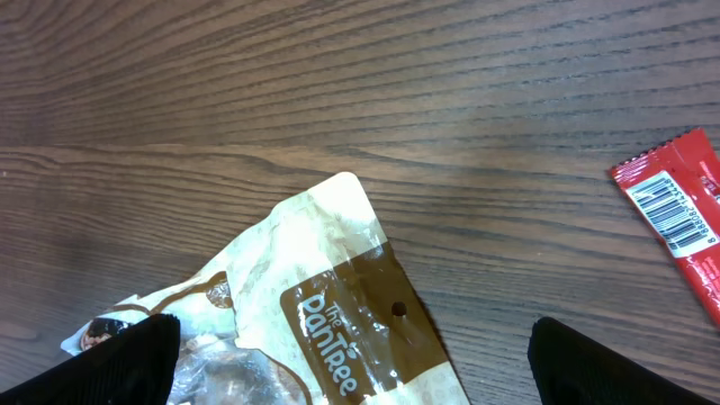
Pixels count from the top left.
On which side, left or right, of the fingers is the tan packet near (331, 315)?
left

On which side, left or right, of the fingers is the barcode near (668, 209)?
right

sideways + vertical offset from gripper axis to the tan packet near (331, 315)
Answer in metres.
It's 0.013 metres to the left and 0.059 metres down.

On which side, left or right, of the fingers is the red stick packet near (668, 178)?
right

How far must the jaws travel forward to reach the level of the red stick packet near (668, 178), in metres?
Approximately 0.067 metres.

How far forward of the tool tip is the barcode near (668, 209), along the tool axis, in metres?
The barcode near (668, 209) is 0.062 metres ahead.

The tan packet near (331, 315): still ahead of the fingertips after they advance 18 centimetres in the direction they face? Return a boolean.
False

